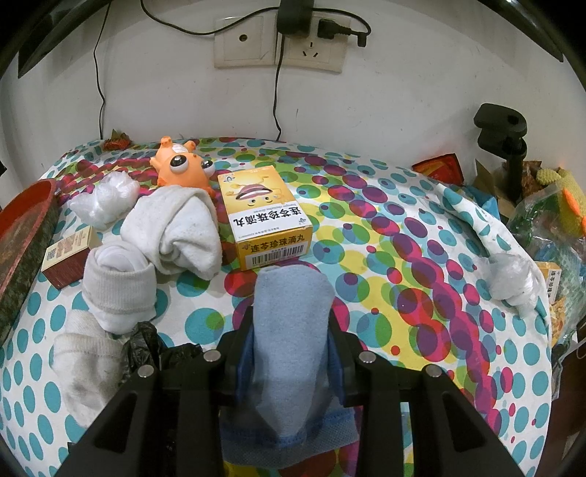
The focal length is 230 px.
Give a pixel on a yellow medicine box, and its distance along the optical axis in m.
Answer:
(265, 219), 0.144 m

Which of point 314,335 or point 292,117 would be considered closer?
point 314,335

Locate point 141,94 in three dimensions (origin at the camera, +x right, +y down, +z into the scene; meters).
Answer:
(-0.246, -0.266, 0.244)

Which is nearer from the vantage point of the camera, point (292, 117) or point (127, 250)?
point (127, 250)

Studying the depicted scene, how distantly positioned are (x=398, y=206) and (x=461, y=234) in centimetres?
8.5

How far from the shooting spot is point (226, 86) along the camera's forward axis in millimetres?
241

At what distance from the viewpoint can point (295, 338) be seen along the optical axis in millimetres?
88

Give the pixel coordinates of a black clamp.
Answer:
(505, 146)

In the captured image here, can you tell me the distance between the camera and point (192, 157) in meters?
0.176

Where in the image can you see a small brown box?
[67,257]

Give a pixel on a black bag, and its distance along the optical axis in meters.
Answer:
(146,345), 0.084 meters

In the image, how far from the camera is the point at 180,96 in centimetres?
25.3

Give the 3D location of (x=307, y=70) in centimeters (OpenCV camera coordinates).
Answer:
(2.4, -23.1, 21.4)

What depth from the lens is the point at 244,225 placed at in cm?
13.9

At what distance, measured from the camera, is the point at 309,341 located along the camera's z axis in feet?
0.290

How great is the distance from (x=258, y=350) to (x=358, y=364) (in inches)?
1.67

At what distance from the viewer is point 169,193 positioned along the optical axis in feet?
0.430

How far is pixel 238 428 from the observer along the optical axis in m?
0.076

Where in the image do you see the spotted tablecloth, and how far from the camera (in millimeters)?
[403,257], 172 millimeters

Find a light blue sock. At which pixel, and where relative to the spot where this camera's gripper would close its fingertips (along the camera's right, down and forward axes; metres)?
(293,330), offset (0.001, -0.005, -0.039)

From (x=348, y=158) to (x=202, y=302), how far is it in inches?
10.16

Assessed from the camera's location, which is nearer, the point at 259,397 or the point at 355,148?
the point at 259,397

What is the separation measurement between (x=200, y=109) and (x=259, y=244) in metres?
0.275
